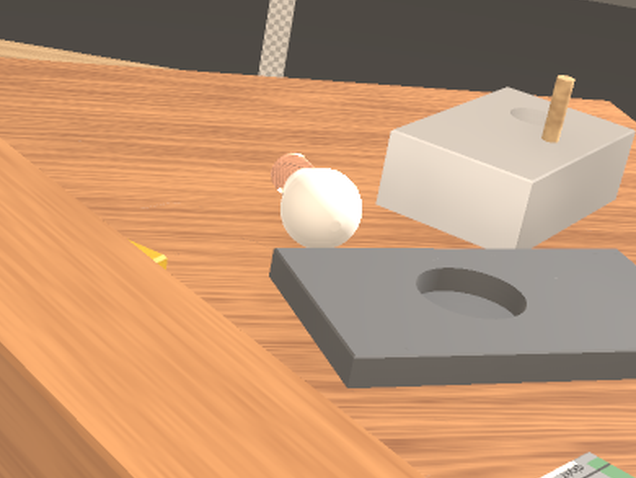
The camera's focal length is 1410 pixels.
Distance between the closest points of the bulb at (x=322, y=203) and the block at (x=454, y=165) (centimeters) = 2.4
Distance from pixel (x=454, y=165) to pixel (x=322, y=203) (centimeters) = 5.0
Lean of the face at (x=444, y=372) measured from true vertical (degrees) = 0
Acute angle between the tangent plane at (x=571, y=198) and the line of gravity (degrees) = 0
